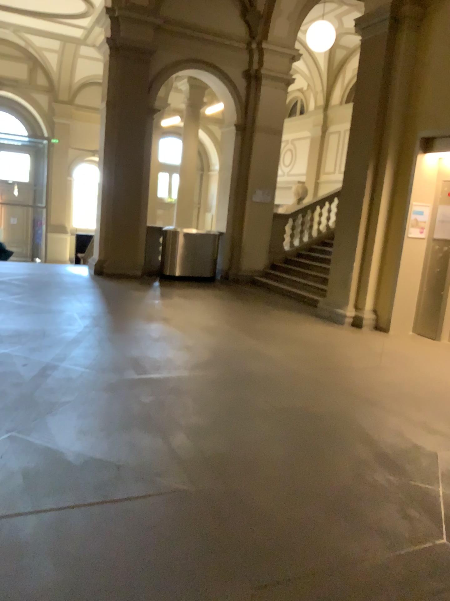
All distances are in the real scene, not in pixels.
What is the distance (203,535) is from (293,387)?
2.18 metres

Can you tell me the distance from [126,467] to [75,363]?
1.79m

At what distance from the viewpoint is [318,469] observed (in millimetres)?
2920

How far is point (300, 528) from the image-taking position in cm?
235

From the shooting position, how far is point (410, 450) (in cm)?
328

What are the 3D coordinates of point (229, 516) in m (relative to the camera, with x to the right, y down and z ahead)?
(0.02, 1.03, 2.38)

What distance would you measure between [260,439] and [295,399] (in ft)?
2.79

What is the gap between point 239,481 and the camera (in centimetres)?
270

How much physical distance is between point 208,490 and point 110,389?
4.93 feet

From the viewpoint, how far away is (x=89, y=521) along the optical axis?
225cm

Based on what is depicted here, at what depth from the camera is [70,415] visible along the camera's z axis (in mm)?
3311

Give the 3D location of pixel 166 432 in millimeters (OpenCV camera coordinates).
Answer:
(-380, 849, 3215)

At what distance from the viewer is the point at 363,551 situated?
2.24 meters

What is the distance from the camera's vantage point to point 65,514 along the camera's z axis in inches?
90.0

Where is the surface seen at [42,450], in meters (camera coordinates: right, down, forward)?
(-1.03, 0.85, 2.82)

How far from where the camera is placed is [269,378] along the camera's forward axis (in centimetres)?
447
